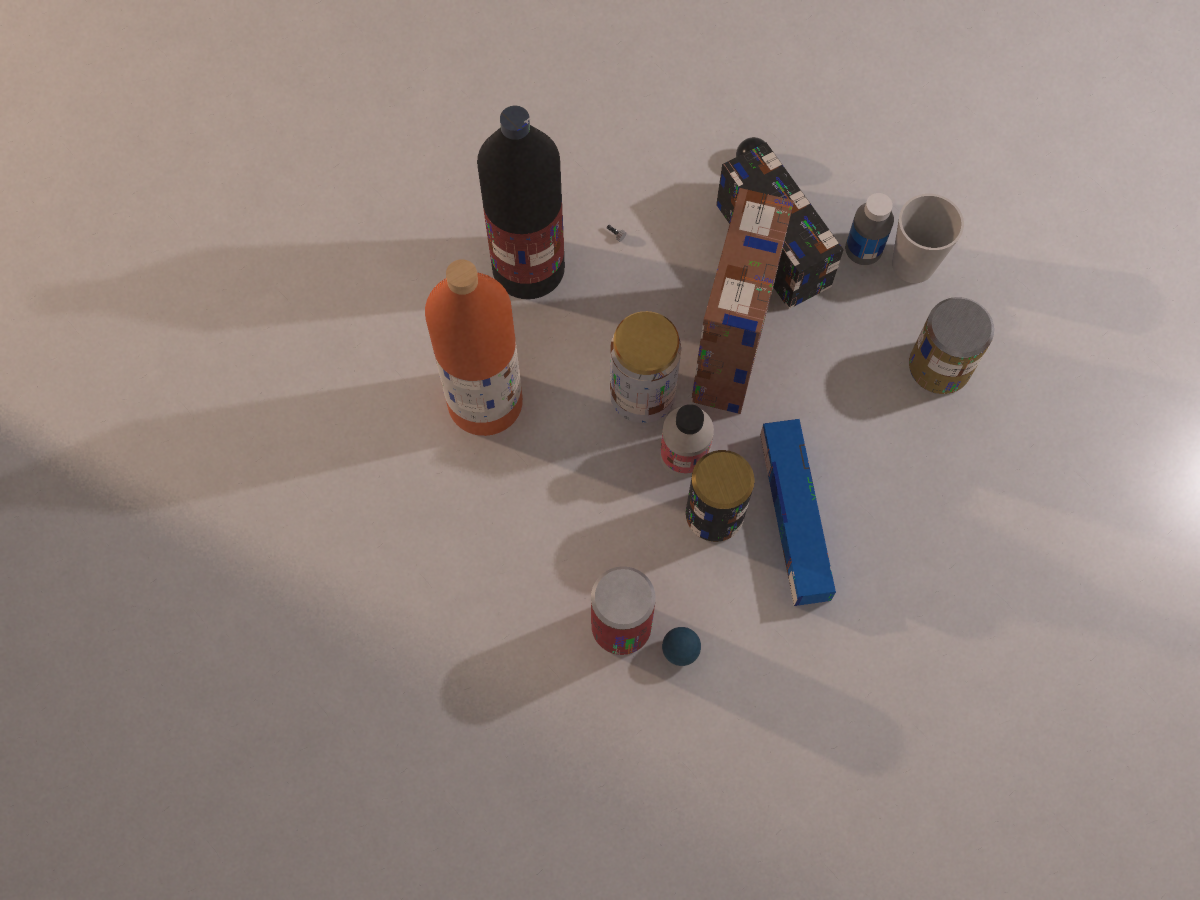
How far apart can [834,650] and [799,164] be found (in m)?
0.62

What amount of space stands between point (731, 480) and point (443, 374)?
32.6 centimetres

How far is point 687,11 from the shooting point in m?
1.87

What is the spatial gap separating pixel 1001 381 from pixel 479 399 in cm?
61.4

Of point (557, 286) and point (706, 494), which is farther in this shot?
point (557, 286)

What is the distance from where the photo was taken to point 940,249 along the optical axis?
1.63 meters

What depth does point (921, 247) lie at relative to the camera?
163.1cm

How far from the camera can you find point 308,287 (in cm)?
172.4

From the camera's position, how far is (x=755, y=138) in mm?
1756

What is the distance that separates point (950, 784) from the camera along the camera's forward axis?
151.2 centimetres

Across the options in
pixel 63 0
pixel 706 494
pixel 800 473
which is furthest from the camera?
pixel 63 0

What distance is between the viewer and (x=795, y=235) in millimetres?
1645

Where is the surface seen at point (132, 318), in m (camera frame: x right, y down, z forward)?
(-0.557, -0.157, 1.709)

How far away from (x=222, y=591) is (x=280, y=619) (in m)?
0.07

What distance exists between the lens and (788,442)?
1.61 meters

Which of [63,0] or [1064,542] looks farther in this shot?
[63,0]

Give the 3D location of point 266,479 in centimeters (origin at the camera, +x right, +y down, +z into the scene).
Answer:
(-38.0, 3.4, 163.5)
